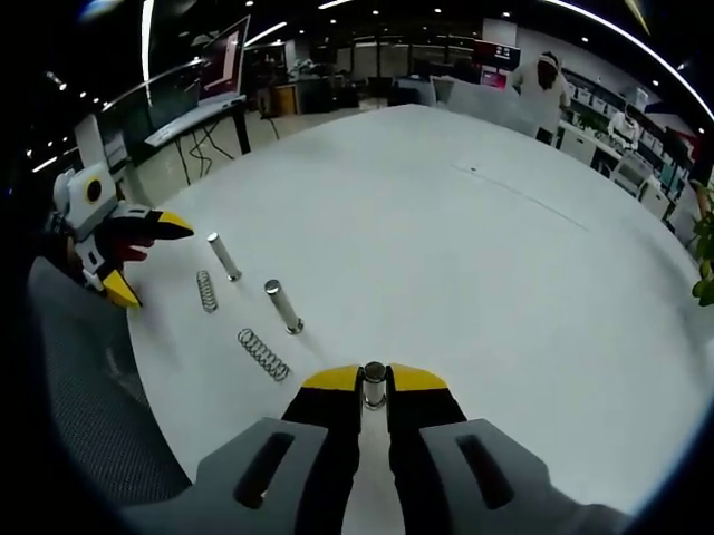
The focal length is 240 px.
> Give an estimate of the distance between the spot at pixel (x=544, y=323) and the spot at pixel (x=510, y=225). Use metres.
0.153 metres.
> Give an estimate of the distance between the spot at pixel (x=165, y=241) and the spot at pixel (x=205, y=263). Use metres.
0.144 metres.
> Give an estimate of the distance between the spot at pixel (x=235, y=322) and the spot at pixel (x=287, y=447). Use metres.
0.175 metres.
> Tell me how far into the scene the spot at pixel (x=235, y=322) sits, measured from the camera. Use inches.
7.6 inches.
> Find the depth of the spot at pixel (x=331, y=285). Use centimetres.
21.9 centimetres.
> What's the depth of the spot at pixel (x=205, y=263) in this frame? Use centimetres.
24.7 centimetres.
